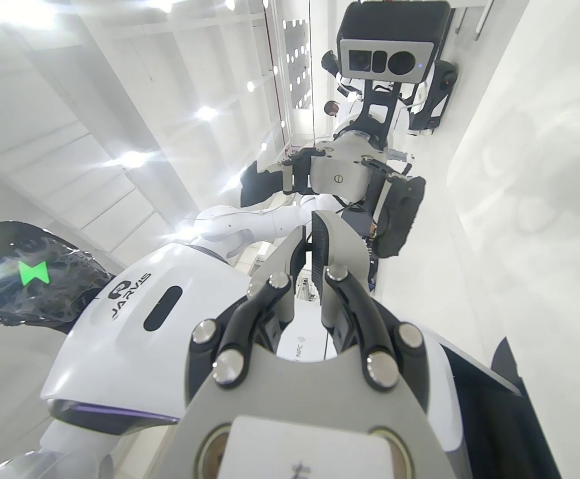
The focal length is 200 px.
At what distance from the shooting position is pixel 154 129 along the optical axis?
3758mm

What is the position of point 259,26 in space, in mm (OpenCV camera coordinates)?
(-1282, -5329, 5445)

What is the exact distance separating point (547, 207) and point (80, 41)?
5.097 metres

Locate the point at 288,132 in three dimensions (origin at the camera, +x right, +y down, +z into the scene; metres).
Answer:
(-0.683, -3.274, 7.216)

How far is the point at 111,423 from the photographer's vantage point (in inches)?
10.90

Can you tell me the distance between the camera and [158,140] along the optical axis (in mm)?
3835

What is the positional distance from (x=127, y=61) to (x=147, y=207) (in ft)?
7.988

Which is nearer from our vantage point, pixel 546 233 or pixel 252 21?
pixel 546 233

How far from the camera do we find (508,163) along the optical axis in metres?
0.294

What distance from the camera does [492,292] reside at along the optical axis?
287mm

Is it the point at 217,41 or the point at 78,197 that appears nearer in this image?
the point at 78,197

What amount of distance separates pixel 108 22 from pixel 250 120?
9.981ft

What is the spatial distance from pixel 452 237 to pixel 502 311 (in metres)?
1.891

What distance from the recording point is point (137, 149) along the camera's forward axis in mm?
3727

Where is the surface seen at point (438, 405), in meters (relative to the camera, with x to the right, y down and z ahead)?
(0.178, 0.246, 0.275)

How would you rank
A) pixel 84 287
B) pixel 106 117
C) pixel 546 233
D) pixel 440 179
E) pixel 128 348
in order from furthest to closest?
1. pixel 106 117
2. pixel 440 179
3. pixel 84 287
4. pixel 128 348
5. pixel 546 233

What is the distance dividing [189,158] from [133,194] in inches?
50.10

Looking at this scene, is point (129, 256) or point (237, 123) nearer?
point (129, 256)

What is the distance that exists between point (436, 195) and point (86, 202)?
16.798 feet

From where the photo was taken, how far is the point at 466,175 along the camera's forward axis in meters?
0.397

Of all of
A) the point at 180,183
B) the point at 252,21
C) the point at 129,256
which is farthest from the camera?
the point at 252,21

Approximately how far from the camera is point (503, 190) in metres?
0.294

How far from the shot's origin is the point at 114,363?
27.0cm
